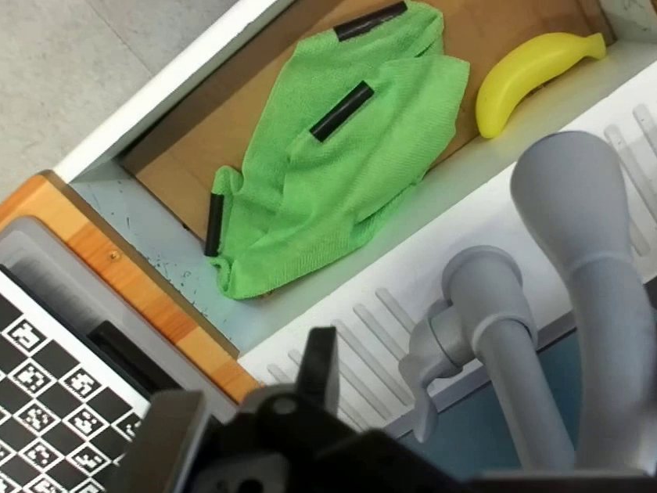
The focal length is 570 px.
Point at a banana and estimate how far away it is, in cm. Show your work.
Pixel: (543, 57)
Endpoints: (475, 114), (580, 37)
Size in pixels = sqrt((580 - 475)^2 + (114 - 37)^2) = 130 px
Physical size ≈ 8.3 cm
Distance from the camera = focal length * physical size / size in pixels = 570 * 8.3 / 130 = 36.4 cm
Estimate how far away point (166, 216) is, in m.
0.421
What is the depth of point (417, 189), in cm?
40.8
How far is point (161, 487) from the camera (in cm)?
8.9
